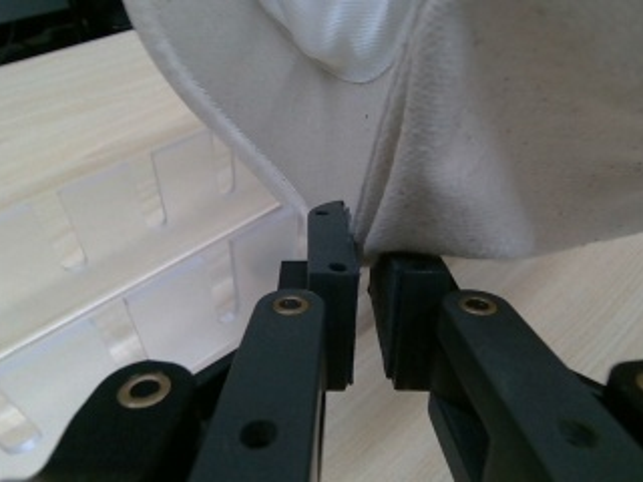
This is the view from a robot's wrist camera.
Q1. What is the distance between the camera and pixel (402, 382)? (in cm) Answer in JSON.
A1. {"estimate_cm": 8.9}

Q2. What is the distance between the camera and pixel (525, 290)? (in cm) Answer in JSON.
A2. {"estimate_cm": 22.4}

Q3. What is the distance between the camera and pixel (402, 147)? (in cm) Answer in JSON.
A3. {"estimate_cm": 7.8}

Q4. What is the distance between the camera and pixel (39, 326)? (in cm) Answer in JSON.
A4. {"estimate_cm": 20.3}

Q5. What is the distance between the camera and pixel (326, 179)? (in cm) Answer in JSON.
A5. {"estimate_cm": 15.6}

